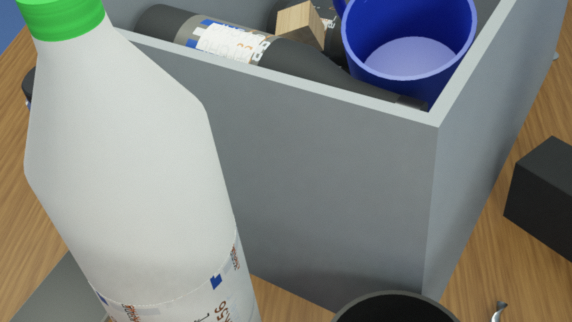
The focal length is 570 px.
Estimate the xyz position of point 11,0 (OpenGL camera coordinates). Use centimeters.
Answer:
(-122.1, 71.5, -253.8)

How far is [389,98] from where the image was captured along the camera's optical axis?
1.258 ft

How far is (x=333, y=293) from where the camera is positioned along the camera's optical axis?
1.420 ft

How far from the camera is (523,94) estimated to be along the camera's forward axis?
0.511 meters

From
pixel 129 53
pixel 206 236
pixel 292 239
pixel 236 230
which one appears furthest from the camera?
pixel 292 239

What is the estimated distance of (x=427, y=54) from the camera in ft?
1.538

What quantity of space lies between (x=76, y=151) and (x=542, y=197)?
1.193 feet

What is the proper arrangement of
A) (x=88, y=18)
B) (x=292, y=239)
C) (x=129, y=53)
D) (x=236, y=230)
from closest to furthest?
1. (x=88, y=18)
2. (x=129, y=53)
3. (x=236, y=230)
4. (x=292, y=239)

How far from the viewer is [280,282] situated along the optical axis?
1.537ft

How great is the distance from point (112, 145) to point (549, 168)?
0.351 metres

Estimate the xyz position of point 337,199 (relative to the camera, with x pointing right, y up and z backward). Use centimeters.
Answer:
(3.2, -2.3, -35.2)

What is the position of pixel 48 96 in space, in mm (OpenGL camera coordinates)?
(-96, 26, -231)

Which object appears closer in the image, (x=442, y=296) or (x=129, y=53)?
(x=129, y=53)

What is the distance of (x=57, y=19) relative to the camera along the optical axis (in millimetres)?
212

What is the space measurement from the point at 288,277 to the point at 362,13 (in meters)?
0.212

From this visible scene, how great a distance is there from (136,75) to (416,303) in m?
0.225

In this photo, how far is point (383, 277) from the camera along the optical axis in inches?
15.02

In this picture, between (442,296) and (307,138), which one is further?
(442,296)

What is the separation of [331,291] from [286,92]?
0.185 metres

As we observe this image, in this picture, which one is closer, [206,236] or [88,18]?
[88,18]

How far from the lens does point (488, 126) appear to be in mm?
396

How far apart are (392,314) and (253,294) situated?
9.1cm

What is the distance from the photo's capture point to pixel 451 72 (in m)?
0.380
